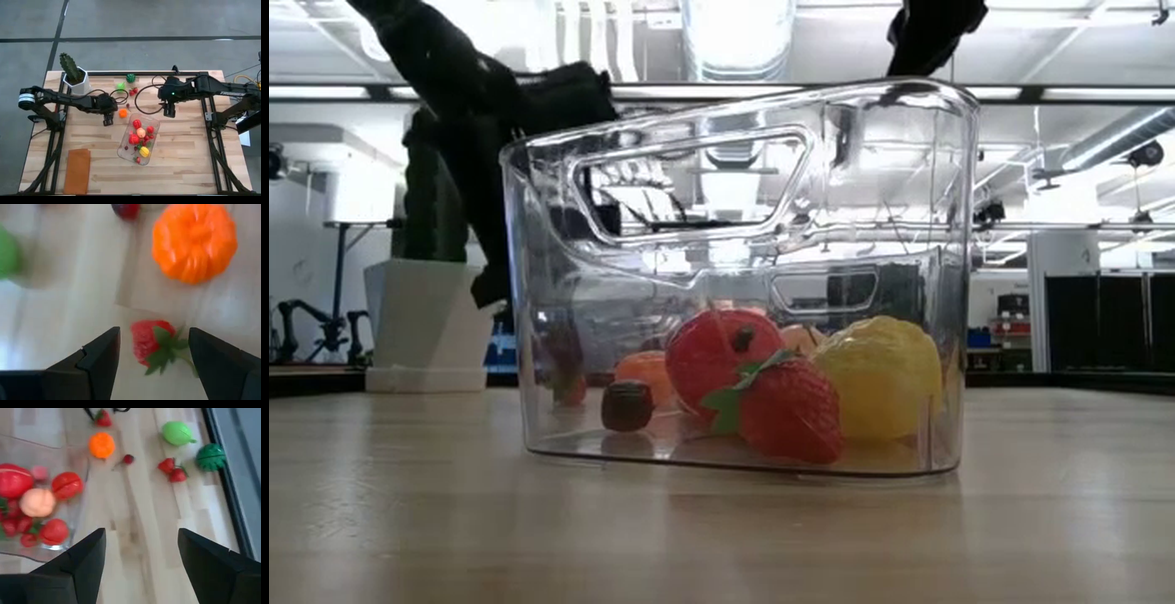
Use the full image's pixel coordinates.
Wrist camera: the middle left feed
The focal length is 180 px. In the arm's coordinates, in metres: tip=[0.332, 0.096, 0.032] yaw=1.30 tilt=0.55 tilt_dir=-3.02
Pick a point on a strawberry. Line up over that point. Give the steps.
Strawberry: pixel (150, 344)
Where the gripper would land: (155, 334)
Offset right in the picture: about -0.003 m
Offset up in the picture: about -0.006 m
Picture right, in the arm's axes = (cos(yaw), sin(yaw)) = (cos(1.30), sin(1.30)) = (0.267, 0.964)
Picture up, in the arm's axes = (-sin(yaw), cos(yaw)) = (-0.964, 0.267)
Move = offset right * picture right + offset up * picture up = -0.003 * (0.267, 0.964) + (-0.006) * (-0.964, 0.267) = (0.005, -0.004) m
Target = tip + move = (0.332, 0.096) + (0.005, -0.004) = (0.337, 0.092) m
Length of the move = sqrt(0.005^2 + (-0.004)^2) = 0.006 m
Lined up before moving (within 0.02 m)? 0.006 < 0.02, so yes
